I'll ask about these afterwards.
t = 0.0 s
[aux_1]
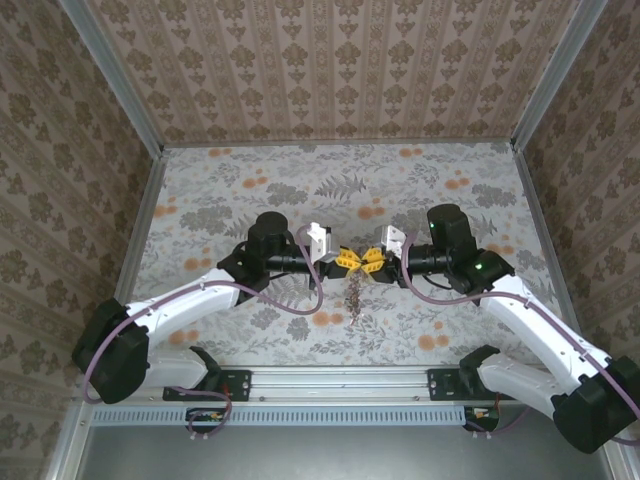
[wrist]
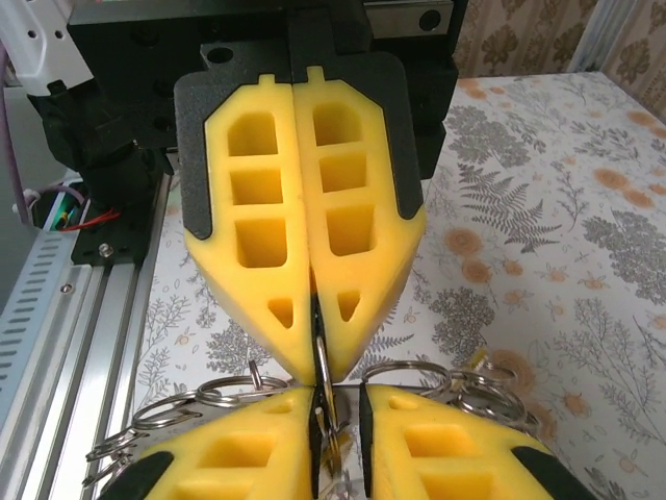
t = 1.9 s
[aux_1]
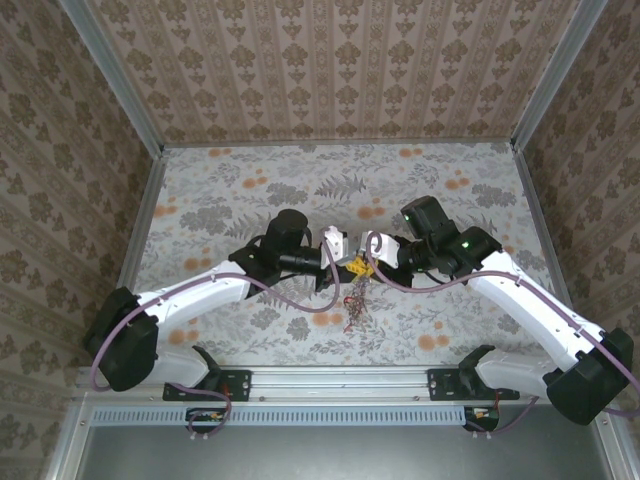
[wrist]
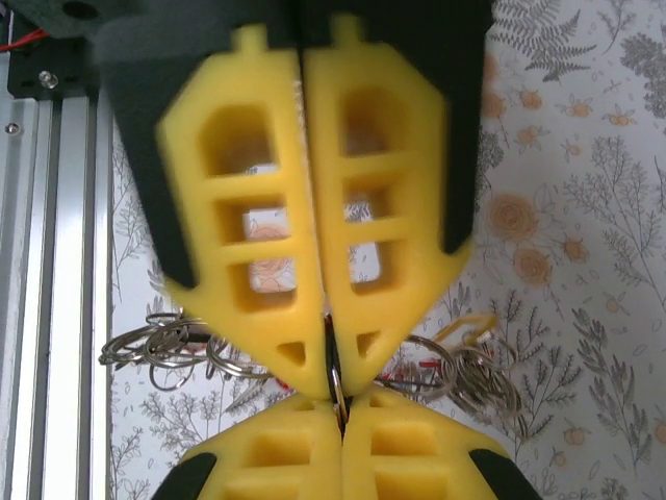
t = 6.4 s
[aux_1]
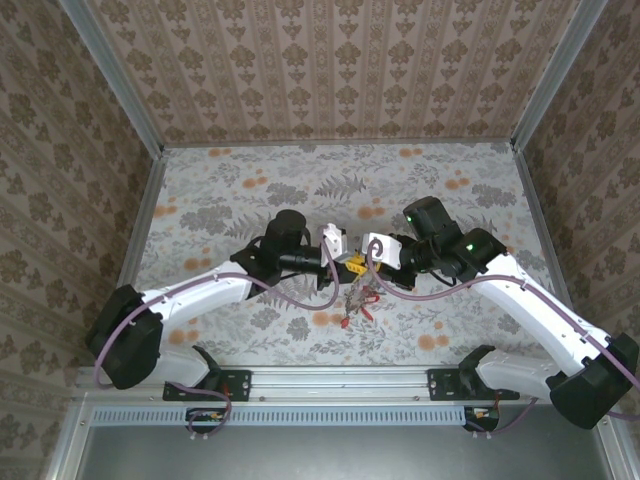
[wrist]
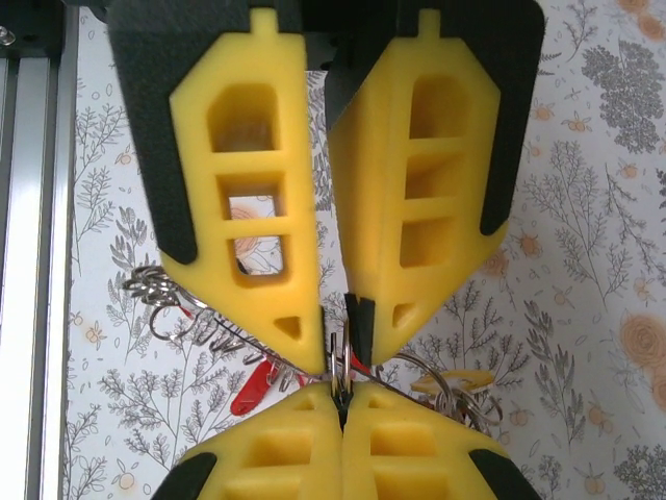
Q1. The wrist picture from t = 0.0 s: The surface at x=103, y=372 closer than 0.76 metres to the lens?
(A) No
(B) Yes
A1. B

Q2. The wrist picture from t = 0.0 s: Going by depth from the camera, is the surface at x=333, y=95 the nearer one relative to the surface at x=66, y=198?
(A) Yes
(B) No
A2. A

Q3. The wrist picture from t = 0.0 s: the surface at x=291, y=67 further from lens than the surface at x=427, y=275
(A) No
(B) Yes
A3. A

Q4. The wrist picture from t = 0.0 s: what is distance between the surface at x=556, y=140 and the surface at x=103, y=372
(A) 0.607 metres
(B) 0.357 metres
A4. A

